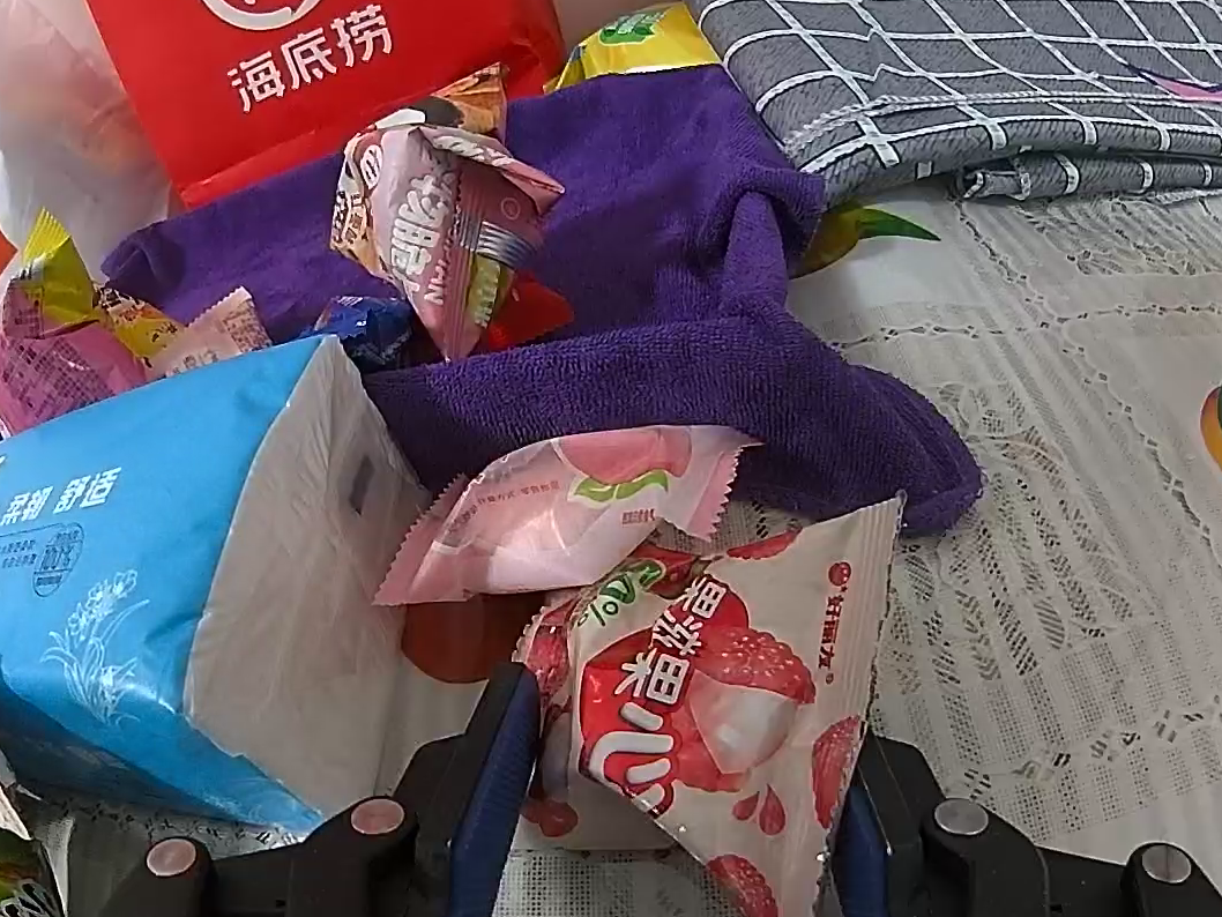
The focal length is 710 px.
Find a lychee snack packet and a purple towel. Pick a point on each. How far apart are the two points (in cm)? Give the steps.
Lychee snack packet: pixel (554, 509), depth ≈ 12.5 cm
Purple towel: pixel (677, 228), depth ≈ 22.6 cm
Difference in the image plane ≈ 9.5 cm
Depth difference = 22.6 − 12.5 = 10.1 cm
Distance = √(difference in the image plane² + depth difference²) = √(9.5² + 10.1²) = 13.9 cm
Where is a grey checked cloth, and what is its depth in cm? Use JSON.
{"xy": [1030, 45], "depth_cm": 24.9}
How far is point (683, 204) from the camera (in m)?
0.233
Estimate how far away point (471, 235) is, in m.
0.161
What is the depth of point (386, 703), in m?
0.132
